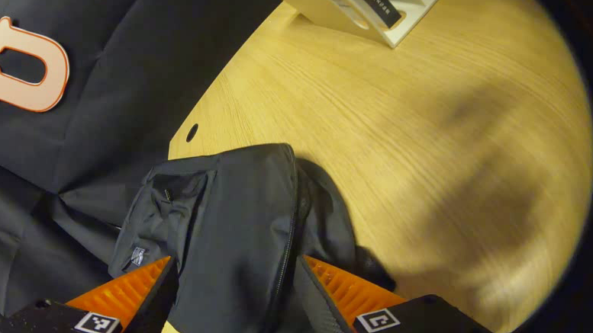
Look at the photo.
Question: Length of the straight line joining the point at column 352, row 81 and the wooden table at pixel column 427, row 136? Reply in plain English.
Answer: I'd say 0.13 m.

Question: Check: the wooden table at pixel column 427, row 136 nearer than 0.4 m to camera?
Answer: yes

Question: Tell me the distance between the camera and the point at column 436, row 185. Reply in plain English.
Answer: 0.18 m from the camera.

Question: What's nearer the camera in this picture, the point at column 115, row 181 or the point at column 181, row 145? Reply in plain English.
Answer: Pretty sure it's the point at column 181, row 145.

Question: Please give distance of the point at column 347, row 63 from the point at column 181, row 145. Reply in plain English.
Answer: Close to 0.54 m.

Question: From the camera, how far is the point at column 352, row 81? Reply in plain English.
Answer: It's roughly 0.29 m from the lens.

